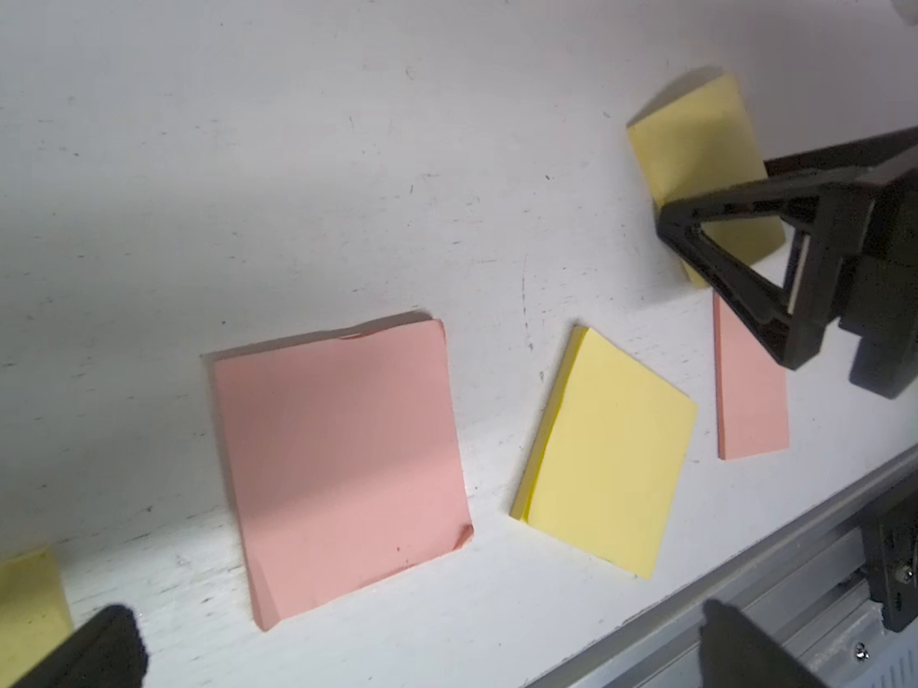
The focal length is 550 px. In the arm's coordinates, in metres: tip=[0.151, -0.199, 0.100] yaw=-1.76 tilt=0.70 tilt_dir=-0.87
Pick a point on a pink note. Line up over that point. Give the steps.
Pink note: at (339, 428)
Spot straight below the gripper: (302, 508)
Error right in the image ≈ 0.012 m
Error up in the image ≈ 0.023 m
Image right, in the arm's axes = (cos(yaw), sin(yaw)) = (cos(-1.76), sin(-1.76)) = (-0.188, -0.982)
Image up, in the arm's axes = (-sin(yaw), cos(yaw)) = (0.982, -0.188)
Move = error right · image right + error up · image up = 0.012 · (-0.188, -0.982) + 0.023 · (0.982, -0.188) = (0.020, -0.016) m
Goal = tip + move = (0.151, -0.199) + (0.020, -0.016) = (0.171, -0.215) m
Distance to move = √(0.020² + (-0.016)²) = 0.026 m
Already lined up (within 0.02 m)? 0.026 ≥ 0.02, so no
